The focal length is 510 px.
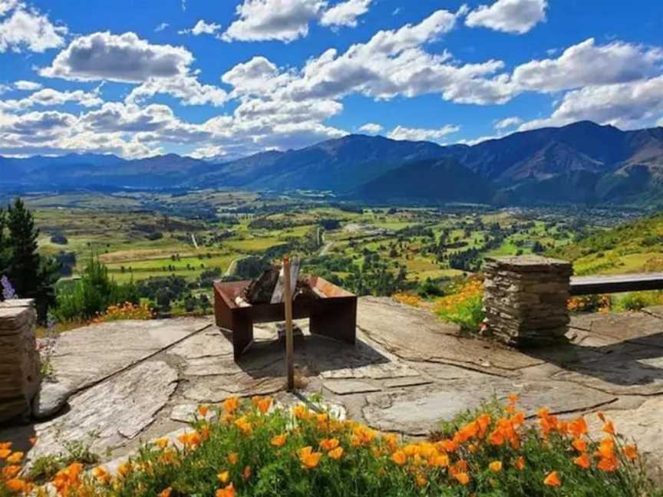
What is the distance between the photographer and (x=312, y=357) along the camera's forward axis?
5824 millimetres

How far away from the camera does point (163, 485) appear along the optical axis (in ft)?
8.36

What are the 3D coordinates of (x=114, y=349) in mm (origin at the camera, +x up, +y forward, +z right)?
(-1257, 6402, -2700)

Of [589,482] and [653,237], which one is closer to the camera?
[589,482]

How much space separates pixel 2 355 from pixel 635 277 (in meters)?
8.04

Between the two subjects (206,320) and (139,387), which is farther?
(206,320)

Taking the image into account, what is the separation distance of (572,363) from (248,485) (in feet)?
14.6

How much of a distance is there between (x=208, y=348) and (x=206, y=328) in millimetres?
1057

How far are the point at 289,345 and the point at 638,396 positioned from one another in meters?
3.10

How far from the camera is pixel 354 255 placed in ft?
262

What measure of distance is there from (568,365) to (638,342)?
1.45m

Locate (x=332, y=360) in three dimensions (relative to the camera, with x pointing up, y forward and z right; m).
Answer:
(-1.24, 5.73, 0.01)

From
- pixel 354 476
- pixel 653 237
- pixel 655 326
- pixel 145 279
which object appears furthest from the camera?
pixel 145 279

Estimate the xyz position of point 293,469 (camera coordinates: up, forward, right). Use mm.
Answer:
(-1043, 2430, -180)

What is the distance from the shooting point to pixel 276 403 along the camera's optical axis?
430 cm

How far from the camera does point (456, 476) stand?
7.17 feet

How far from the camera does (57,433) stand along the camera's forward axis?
418 centimetres

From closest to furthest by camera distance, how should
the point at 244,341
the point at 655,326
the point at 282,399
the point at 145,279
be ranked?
the point at 282,399 < the point at 244,341 < the point at 655,326 < the point at 145,279

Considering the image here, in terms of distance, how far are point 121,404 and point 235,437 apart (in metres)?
2.61

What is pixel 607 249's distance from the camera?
1051 inches

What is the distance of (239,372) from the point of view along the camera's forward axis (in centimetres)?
541

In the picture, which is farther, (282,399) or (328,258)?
(328,258)

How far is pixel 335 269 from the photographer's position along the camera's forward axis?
61.9 meters
